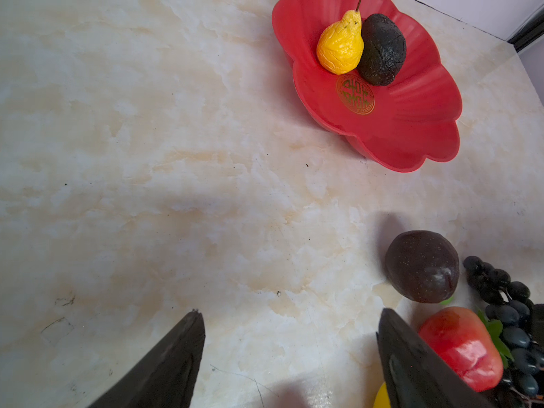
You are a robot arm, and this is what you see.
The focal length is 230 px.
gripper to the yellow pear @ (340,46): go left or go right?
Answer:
From what I can see, right.
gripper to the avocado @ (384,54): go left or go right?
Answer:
From what I can see, right.
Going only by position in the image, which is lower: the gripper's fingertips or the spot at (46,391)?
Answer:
In the image, the spot at (46,391) appears lower than the gripper's fingertips.
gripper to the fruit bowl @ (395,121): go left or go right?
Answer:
From what I can see, right.
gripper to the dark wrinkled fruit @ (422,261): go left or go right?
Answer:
From what I can see, right.
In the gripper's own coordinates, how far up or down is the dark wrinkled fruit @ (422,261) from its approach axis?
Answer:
Shift 1.8 in down.
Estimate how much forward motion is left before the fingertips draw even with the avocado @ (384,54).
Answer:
Estimated 10.1 in.
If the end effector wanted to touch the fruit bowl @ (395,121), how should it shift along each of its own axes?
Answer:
It's 5.7 in right, 1.3 in up and 10.0 in forward in the gripper's frame.
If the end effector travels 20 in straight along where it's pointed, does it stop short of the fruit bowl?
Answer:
No
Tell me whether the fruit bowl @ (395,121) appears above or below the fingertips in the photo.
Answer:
The fruit bowl @ (395,121) appears above the fingertips in the photo.
